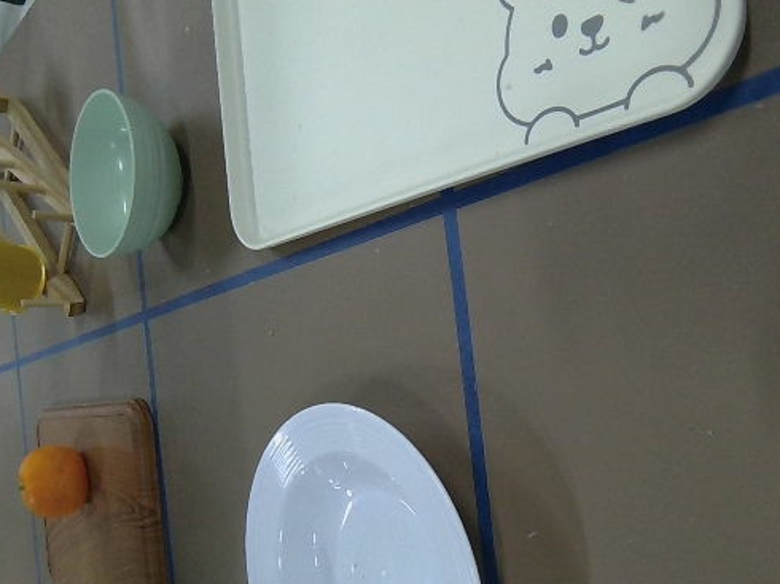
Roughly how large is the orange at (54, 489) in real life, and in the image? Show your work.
Actual size ~ 7.2 cm
Opposite edges: (54, 446), (54, 516)
Size in the image = 516 - 446 = 70 px
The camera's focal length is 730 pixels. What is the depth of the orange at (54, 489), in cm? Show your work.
Distance = focal length * actual size / size in the image = 730 * 7.2 / 70 = 75.1 cm
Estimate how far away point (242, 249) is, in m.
0.56
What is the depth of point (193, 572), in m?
0.64
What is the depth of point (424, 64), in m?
0.41
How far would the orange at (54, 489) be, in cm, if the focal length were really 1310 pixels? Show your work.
Distance = focal length * actual size / size in the image = 1310 * 7.2 / 70 = 134.7 cm
